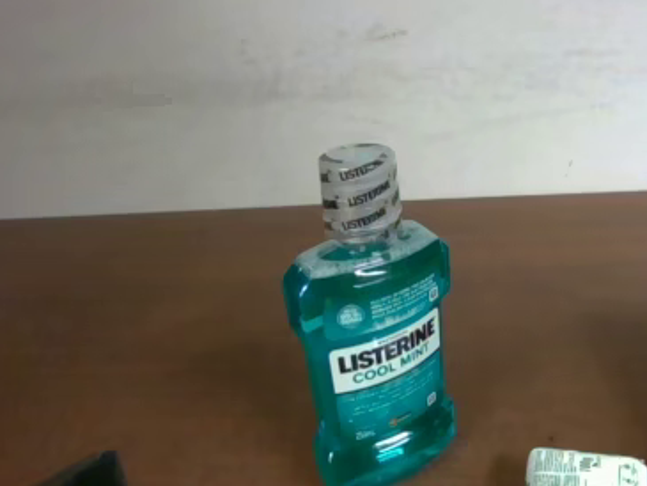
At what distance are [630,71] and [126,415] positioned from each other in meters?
0.521

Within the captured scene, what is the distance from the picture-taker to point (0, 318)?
508 mm

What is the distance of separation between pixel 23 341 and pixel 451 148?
41.4 cm

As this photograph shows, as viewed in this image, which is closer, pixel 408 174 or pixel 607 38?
pixel 607 38

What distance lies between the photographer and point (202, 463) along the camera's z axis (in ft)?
1.079

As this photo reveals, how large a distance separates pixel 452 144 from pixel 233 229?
0.241m

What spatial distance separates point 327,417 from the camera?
0.880 feet

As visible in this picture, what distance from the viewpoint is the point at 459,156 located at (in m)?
0.591

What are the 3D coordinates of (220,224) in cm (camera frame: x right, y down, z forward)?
(-10.4, -1.9, 62.5)

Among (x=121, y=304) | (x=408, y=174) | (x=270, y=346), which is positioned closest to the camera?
(x=270, y=346)

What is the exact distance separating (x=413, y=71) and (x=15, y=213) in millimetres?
472

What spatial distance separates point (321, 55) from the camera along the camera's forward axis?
568 millimetres

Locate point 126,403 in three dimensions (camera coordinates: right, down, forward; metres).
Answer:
(-0.124, 0.103, 0.386)

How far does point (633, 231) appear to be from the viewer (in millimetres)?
497

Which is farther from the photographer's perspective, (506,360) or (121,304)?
(121,304)

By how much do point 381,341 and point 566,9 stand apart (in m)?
0.418

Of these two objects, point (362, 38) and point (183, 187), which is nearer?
point (362, 38)

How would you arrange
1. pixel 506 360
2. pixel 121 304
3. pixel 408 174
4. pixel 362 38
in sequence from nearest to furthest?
pixel 506 360, pixel 121 304, pixel 362 38, pixel 408 174

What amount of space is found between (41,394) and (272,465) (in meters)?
0.181

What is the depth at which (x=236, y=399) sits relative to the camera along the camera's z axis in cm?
37.3

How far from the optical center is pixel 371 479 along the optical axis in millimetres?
283

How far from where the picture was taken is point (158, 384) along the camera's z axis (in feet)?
1.313

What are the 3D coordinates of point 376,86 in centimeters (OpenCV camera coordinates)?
(5.4, -15.4, 57.2)
